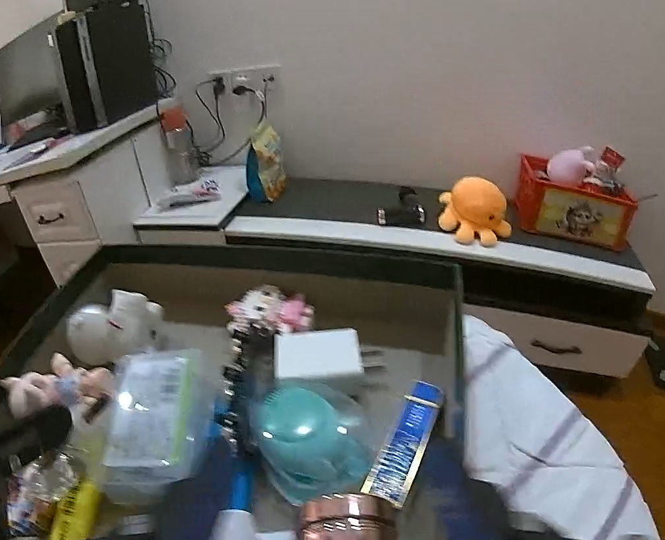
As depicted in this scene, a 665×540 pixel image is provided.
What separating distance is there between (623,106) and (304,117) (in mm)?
986

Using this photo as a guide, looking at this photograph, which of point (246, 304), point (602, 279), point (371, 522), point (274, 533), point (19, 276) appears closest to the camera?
point (371, 522)

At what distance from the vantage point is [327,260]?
26.6cm

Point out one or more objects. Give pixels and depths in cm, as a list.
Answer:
- low cabinet (567, 341): 95.6 cm

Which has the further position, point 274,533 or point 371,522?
point 274,533

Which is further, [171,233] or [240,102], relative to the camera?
[240,102]

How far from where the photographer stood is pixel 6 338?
1359 millimetres

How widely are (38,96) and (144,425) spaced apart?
61.46 inches

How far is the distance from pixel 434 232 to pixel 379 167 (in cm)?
35.5

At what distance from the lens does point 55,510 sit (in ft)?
0.502

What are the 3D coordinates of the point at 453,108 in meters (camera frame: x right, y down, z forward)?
(0.348, -0.486, 1.086)

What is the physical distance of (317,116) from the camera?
119.6 cm

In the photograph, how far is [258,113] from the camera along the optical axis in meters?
1.205

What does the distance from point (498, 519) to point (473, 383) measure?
0.176m

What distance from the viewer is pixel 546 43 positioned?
35.38 inches

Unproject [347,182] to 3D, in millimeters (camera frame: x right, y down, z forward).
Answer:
(47, -279, 1270)

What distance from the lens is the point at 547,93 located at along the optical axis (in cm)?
97.8

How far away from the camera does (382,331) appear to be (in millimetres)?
269
